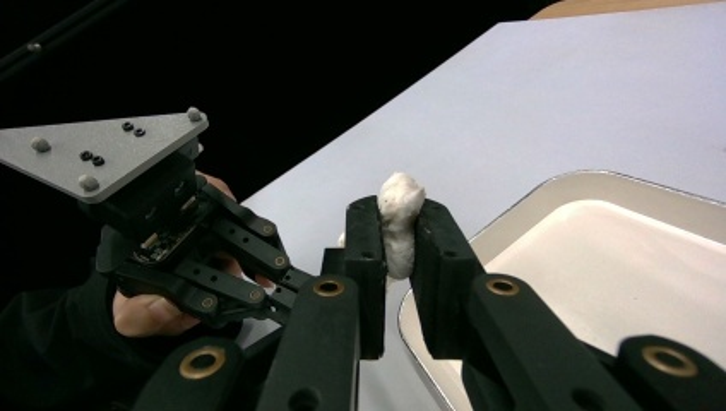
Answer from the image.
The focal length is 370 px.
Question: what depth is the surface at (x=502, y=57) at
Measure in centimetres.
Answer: 45.6cm

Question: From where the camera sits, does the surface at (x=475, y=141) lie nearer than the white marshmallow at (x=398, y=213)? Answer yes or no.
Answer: no

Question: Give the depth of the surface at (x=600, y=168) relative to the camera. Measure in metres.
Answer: 0.244m

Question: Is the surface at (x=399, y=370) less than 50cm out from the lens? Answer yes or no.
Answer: yes

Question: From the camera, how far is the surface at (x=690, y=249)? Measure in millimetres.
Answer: 174mm

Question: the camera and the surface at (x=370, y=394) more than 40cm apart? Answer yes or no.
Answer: no

